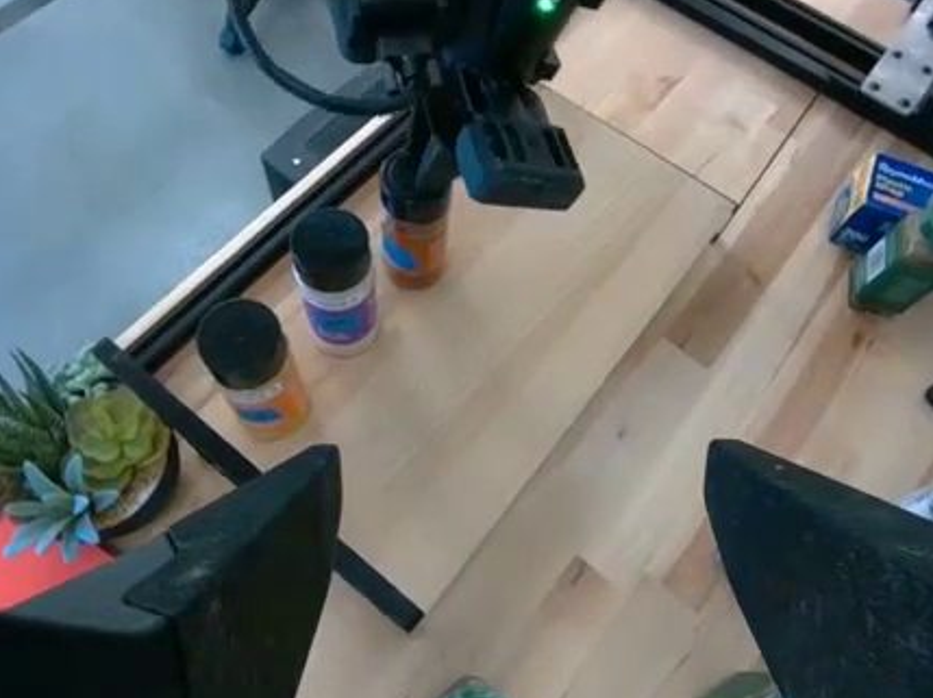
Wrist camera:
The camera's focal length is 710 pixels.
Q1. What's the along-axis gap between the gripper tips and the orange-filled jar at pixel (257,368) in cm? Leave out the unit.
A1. 24.3

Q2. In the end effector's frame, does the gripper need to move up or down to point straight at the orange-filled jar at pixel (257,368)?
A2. down

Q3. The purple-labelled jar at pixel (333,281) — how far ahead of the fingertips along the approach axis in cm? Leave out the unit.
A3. 28.7

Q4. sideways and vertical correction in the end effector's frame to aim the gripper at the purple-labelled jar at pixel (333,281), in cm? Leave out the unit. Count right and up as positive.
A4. [-7.8, -4.2]

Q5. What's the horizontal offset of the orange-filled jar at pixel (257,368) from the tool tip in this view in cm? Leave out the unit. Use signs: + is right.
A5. -11.2

